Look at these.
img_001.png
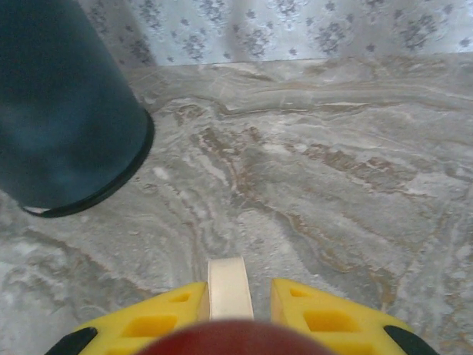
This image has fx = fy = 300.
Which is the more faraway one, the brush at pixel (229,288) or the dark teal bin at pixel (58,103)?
The dark teal bin.

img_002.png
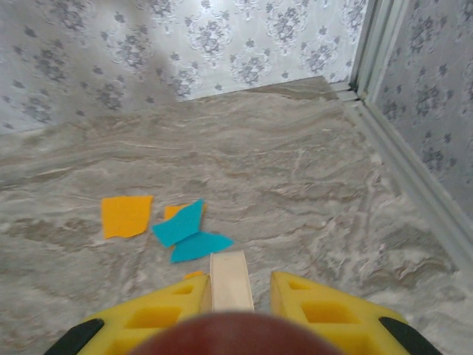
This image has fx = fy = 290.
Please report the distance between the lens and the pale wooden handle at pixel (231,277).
9.9 cm.

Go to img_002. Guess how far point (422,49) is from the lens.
38.1 cm.

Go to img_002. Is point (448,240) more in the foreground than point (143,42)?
Yes.

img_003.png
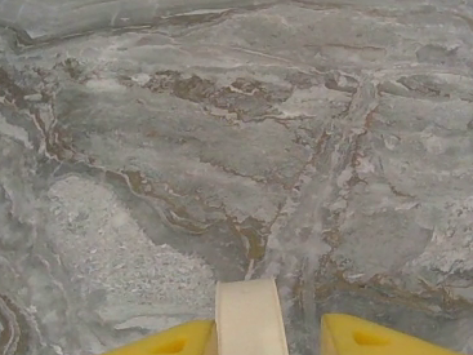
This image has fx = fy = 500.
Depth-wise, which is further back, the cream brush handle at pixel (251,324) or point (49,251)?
Point (49,251).

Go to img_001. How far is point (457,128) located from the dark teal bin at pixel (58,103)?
44.0 cm.

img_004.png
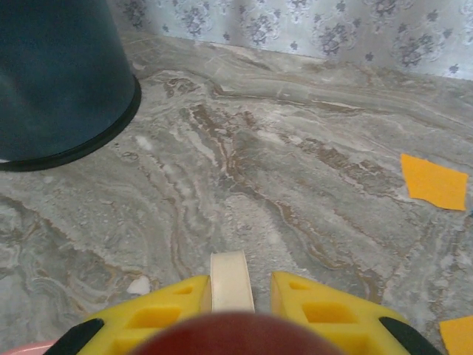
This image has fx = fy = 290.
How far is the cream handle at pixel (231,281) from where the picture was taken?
9.6 cm.

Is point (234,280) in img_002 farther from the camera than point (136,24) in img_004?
No.

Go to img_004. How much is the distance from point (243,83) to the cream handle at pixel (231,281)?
37.5 cm.

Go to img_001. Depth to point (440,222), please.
27.8 cm.

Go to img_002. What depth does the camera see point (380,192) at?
34.4 cm.

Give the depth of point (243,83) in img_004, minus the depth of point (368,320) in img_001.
36.4 cm.

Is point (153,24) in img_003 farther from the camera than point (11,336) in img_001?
Yes.

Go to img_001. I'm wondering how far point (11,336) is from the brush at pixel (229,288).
30.1 cm.

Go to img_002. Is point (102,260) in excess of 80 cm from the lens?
No.

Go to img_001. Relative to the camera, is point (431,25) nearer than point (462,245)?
No.

